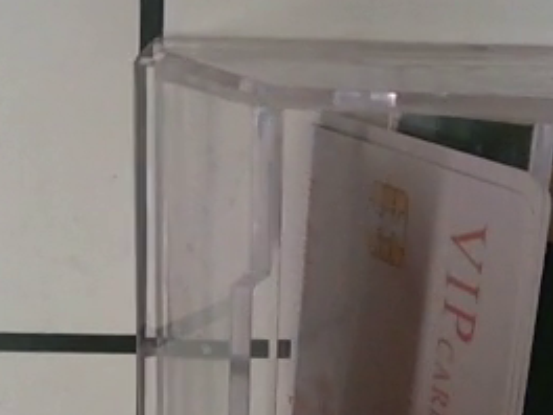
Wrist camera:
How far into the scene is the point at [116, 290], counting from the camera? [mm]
152
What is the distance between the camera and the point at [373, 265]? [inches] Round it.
5
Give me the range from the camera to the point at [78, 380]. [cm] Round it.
16
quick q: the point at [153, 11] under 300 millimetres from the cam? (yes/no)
yes
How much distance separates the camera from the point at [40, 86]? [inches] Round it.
6
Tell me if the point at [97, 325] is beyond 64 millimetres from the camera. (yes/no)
yes
